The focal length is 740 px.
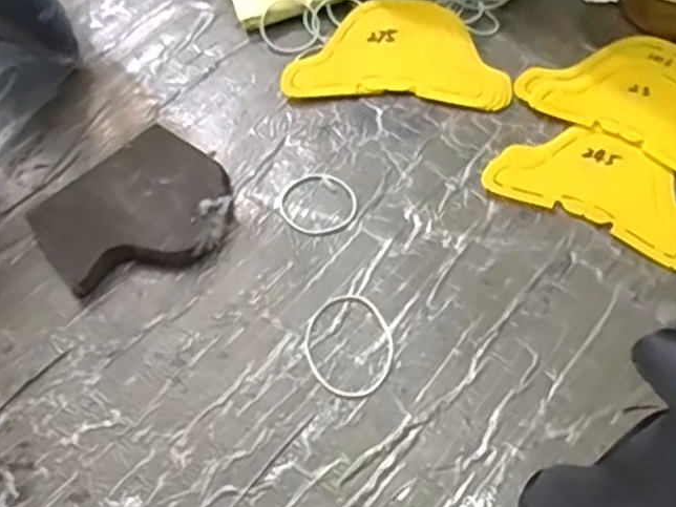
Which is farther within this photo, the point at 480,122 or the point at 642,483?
the point at 480,122

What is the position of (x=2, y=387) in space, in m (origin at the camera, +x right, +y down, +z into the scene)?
(-0.179, 0.072, 0.406)

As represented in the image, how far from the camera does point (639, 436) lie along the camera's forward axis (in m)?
0.355

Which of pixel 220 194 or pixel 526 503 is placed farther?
pixel 220 194

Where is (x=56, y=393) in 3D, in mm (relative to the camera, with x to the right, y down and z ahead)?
(-150, 74, 403)

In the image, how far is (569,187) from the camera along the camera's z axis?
0.436 m

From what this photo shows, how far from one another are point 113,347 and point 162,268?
0.175 ft

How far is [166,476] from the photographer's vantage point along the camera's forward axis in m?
0.375

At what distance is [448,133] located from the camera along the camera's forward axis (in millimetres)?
471

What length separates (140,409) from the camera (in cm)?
39.4

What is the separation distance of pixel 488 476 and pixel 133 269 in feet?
0.762

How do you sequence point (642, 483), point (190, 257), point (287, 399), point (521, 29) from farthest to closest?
point (521, 29) → point (190, 257) → point (287, 399) → point (642, 483)

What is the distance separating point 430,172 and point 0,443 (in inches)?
11.09

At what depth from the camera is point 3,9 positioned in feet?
1.535

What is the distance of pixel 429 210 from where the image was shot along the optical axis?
44.2 cm

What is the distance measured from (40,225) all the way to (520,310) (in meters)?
0.281

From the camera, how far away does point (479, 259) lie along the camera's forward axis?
16.64 inches

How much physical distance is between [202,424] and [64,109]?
0.249 meters

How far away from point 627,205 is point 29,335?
1.150 feet

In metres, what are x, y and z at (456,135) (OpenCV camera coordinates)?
(0.076, -0.075, 0.469)

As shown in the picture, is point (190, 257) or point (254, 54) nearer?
point (190, 257)

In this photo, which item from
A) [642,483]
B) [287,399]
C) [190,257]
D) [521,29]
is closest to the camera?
[642,483]

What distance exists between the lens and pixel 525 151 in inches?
17.90
